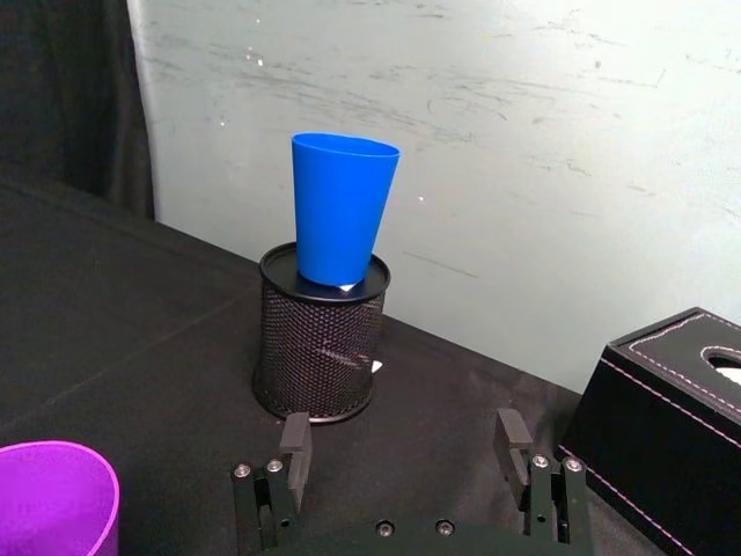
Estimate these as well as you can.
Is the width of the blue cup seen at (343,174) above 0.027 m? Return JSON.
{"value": true}
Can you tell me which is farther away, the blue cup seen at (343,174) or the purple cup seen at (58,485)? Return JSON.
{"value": "blue cup"}
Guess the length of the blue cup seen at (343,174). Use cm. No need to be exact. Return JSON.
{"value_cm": 9}
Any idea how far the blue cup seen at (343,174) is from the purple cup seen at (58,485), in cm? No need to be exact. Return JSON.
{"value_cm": 18}
